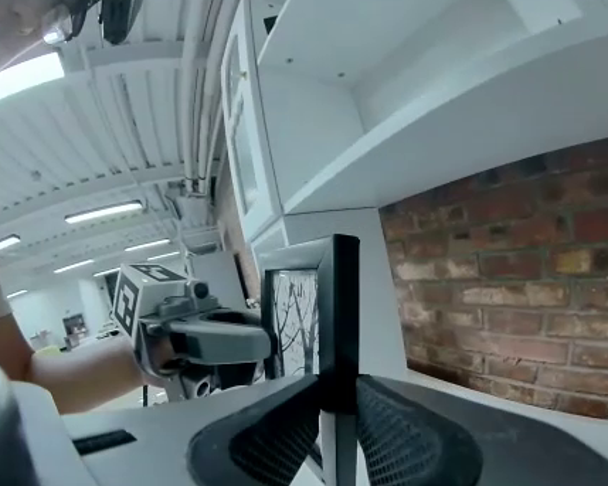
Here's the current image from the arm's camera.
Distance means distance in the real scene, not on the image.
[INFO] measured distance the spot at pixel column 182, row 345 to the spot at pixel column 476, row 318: 20.7 inches
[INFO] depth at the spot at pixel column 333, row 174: 9.0 inches
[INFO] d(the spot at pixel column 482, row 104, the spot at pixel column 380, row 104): 15.7 inches
